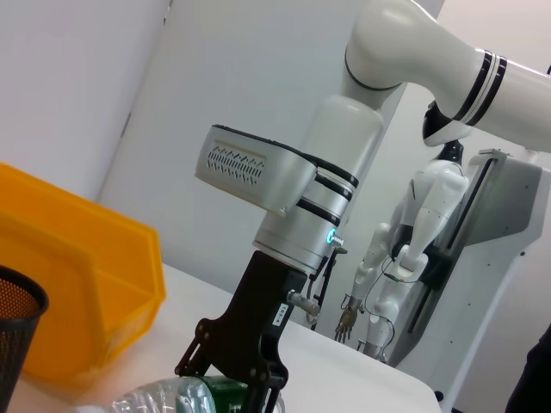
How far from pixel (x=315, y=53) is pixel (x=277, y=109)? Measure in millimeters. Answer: ~105 mm
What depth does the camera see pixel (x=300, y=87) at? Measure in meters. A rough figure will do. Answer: ~0.85 m
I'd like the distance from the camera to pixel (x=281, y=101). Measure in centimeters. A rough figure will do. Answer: ~85 cm
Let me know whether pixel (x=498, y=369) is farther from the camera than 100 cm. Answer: Yes
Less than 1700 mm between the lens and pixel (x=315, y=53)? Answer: Yes
